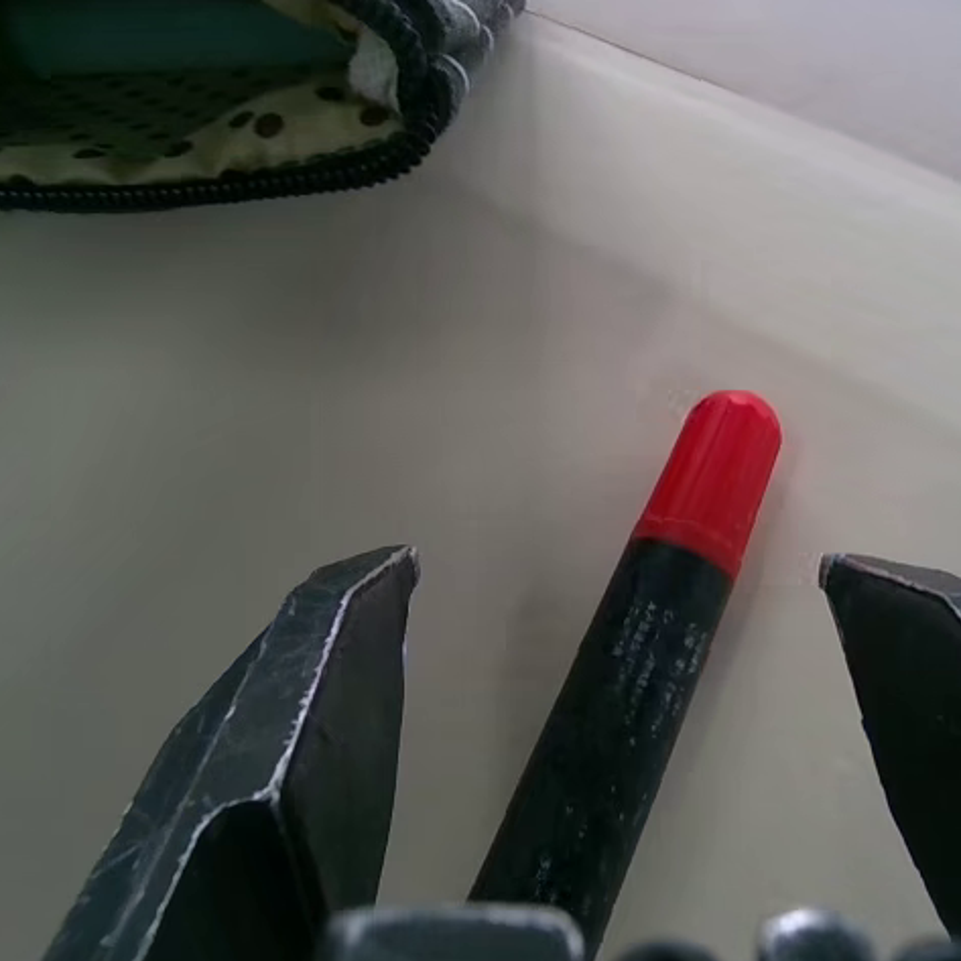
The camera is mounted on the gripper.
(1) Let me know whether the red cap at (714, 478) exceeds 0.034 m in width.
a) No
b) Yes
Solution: a
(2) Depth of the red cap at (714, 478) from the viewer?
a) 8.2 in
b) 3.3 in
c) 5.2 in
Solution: c
